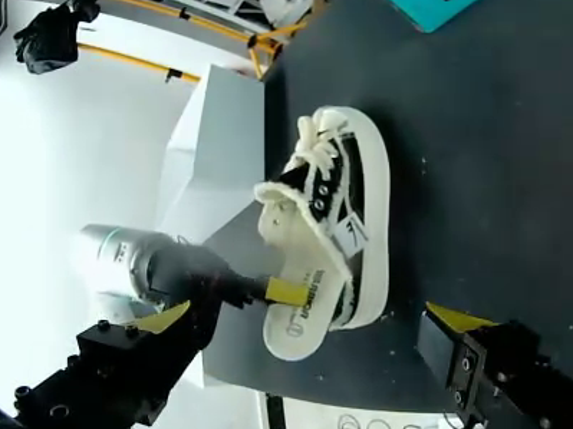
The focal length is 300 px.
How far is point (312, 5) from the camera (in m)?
1.987
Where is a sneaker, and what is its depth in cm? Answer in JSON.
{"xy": [326, 207], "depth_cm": 28.8}
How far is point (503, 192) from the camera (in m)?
0.219
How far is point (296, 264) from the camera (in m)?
0.307
